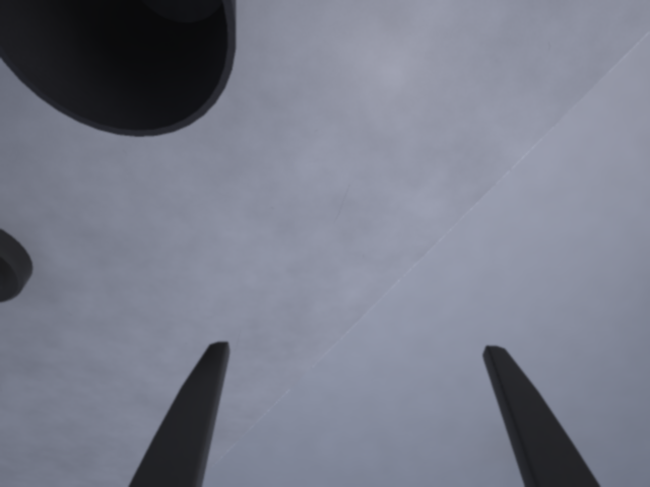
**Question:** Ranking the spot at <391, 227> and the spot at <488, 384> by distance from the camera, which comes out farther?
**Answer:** spot at <488, 384>

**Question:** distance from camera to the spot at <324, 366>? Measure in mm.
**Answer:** 1805

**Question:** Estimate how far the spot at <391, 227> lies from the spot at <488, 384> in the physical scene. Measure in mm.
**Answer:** 1798

